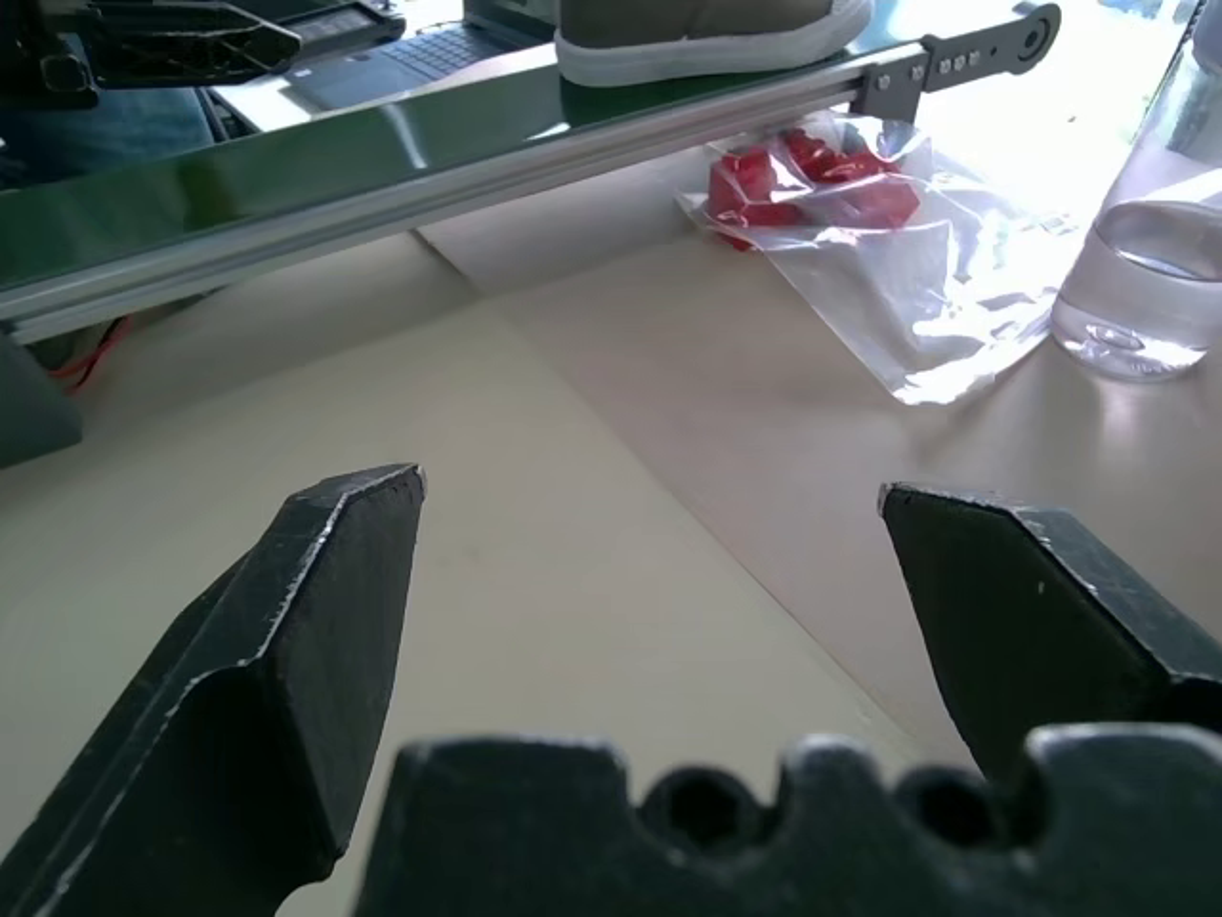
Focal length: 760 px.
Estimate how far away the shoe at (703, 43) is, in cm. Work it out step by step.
True size: about 15.0 cm
Endpoints: (556, 43), (848, 43)
Apparent size = 848 - 556 = 292 px
Depth = focal length * true size / apparent size = 760 * 15.0 / 292 = 39.0 cm
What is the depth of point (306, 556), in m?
0.067
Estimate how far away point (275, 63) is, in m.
0.359
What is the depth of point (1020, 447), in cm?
28.5
